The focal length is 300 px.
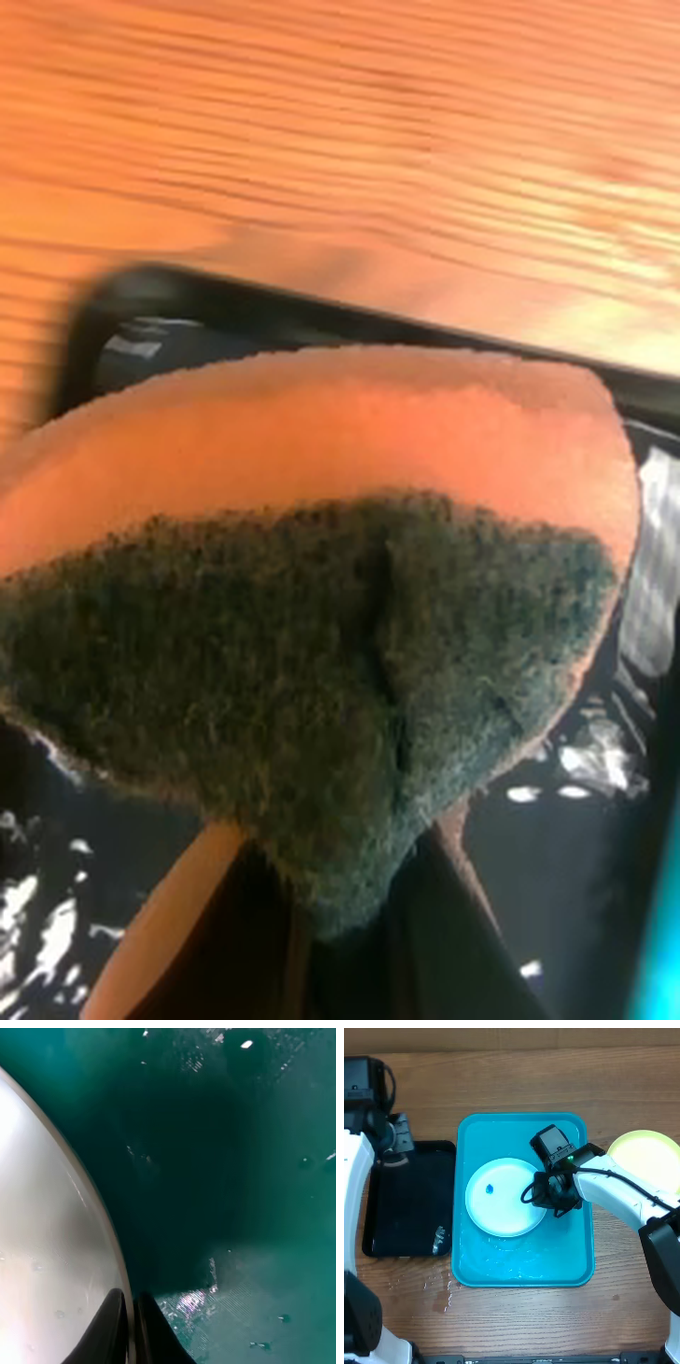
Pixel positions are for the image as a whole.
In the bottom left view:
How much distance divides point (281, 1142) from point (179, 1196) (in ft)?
0.101

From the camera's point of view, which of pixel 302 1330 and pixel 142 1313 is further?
pixel 302 1330

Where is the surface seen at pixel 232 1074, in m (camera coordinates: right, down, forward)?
(0.016, -0.031, 0.080)

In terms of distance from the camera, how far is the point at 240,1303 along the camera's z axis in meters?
0.100

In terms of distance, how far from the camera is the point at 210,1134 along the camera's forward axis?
0.085 m

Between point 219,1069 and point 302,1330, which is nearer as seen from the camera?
point 219,1069

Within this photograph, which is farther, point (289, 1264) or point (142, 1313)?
point (289, 1264)

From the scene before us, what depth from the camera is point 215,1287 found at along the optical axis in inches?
3.90

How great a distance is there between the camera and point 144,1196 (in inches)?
3.59

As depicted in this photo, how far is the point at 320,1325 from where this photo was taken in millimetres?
100

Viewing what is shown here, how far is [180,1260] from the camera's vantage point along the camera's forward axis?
3.82 inches

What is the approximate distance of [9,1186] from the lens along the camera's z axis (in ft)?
0.294

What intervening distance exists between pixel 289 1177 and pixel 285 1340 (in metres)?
0.055

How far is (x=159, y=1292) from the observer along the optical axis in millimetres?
101

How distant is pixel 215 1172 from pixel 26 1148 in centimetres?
5.6

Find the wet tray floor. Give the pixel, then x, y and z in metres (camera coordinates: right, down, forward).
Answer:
(281, 1168), at (0.030, -0.007, 0.086)

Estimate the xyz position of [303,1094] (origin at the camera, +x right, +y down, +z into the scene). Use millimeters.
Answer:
(33, -25, 80)

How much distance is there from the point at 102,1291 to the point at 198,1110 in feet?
0.213
